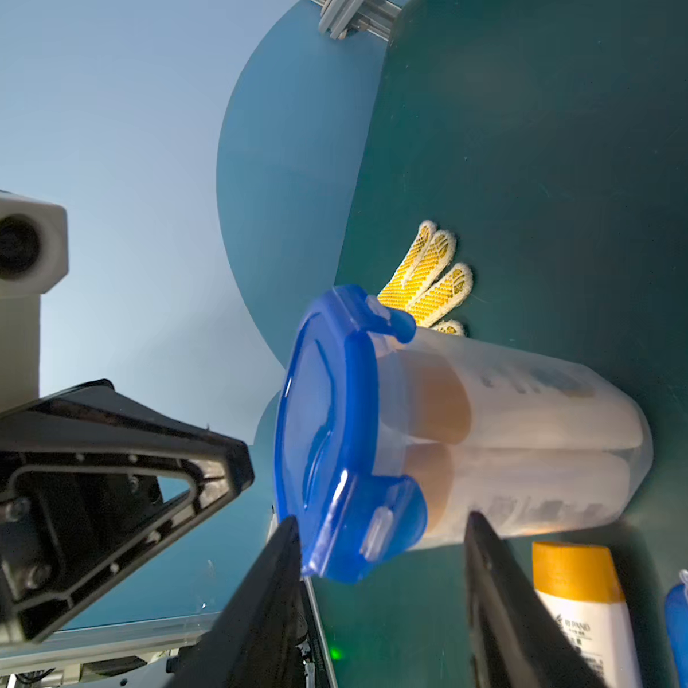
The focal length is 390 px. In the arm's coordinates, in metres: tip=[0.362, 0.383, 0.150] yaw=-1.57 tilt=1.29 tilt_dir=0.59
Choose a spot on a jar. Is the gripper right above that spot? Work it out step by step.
Jar: pixel (566, 416)
Spot straight below the gripper: (686, 541)
Error right in the image ~ 0.002 m
Error up in the image ~ 0.039 m
Image right, in the arm's axes = (cos(yaw), sin(yaw)) = (cos(-1.57), sin(-1.57)) = (0.001, -1.000)
Image up, in the arm's axes = (-sin(yaw), cos(yaw)) = (1.000, 0.001)
Move = error right * image right + error up * image up = 0.002 * (0.001, -1.000) + 0.039 * (1.000, 0.001) = (0.039, -0.002) m
Goal = tip + move = (0.362, 0.383) + (0.039, -0.002) = (0.401, 0.381) m
Distance to move = sqrt(0.039**2 + (-0.002)**2) = 0.039 m
Lined up (within 0.02 m)? 0.039 >= 0.02, so no
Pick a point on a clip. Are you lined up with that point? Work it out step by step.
Clip: pixel (372, 535)
Spot straight below the gripper: (686, 541)
Error right in the image ~ -0.008 m
Error up in the image ~ 0.002 m
Image right, in the arm's axes = (cos(yaw), sin(yaw)) = (cos(-1.57), sin(-1.57)) = (0.001, -1.000)
Image up, in the arm's axes = (-sin(yaw), cos(yaw)) = (1.000, 0.001)
Move = error right * image right + error up * image up = -0.008 * (0.001, -1.000) + 0.002 * (1.000, 0.001) = (0.002, 0.008) m
Goal = tip + move = (0.362, 0.383) + (0.002, 0.008) = (0.364, 0.391) m
Distance to move = sqrt(0.002**2 + 0.008**2) = 0.008 m
Lined up (within 0.02 m)? 0.008 < 0.02, so yes
